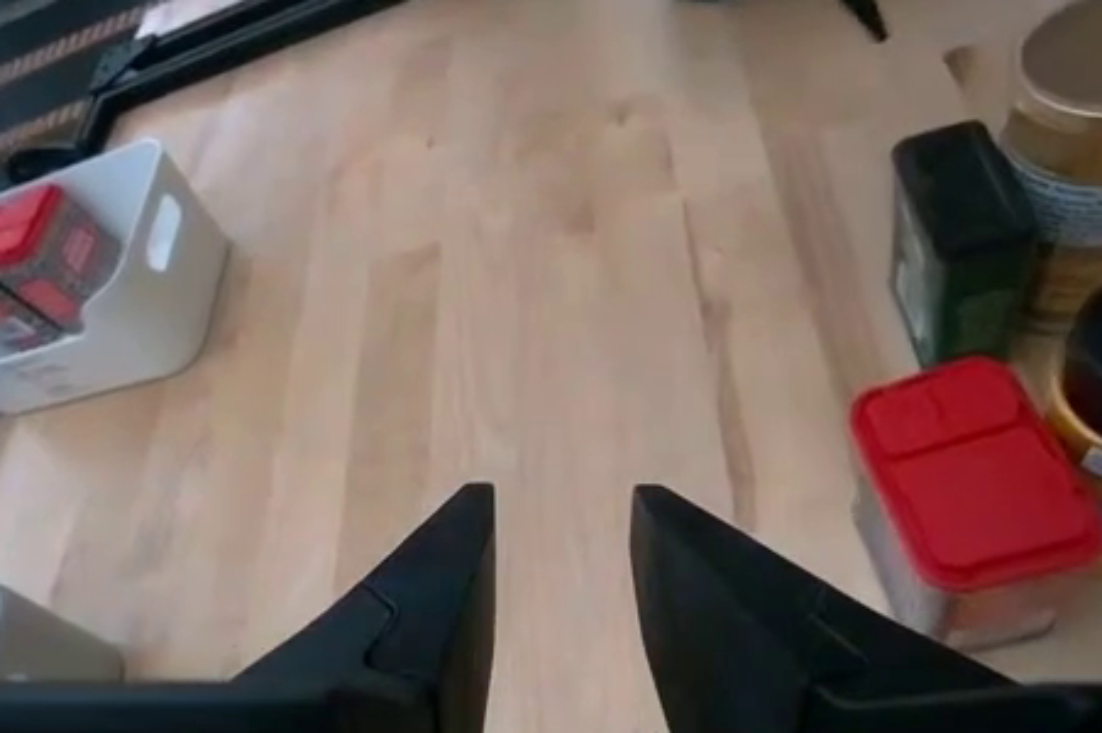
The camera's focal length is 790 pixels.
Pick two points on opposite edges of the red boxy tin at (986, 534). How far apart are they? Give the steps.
Physical size ≈ 8.8 cm
Edge pixels: (920, 375), (1028, 634)
Size in pixels = √((1028 - 920)² + (634 - 375)²) = 281 px
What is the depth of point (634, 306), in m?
0.395
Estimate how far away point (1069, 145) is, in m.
0.239
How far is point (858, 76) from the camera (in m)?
0.418
